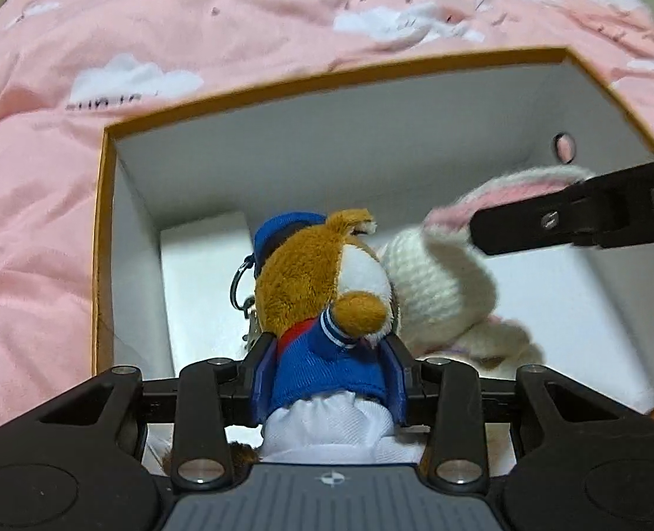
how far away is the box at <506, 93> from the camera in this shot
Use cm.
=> about 25.0 centimetres
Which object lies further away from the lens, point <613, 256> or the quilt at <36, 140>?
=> the quilt at <36, 140>
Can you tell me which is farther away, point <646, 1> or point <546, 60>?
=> point <646, 1>
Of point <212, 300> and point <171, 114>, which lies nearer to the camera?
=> point <171, 114>
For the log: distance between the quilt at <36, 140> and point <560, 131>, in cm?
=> about 41.1 centimetres
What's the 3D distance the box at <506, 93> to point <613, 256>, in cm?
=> about 13.2 centimetres
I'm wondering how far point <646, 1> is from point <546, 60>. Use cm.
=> about 233.7 centimetres
